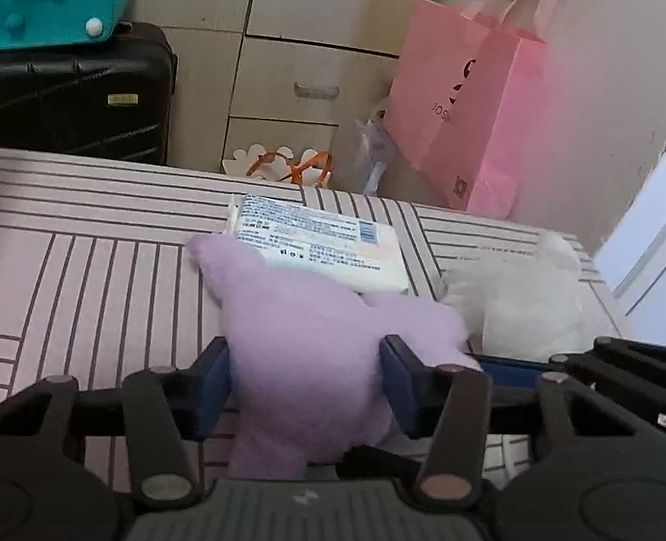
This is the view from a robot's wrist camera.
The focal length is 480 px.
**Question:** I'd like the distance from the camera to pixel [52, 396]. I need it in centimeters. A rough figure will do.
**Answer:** about 9 cm

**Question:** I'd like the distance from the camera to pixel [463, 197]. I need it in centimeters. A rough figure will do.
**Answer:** about 63 cm

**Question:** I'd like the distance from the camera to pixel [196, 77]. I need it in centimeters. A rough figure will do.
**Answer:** about 87 cm

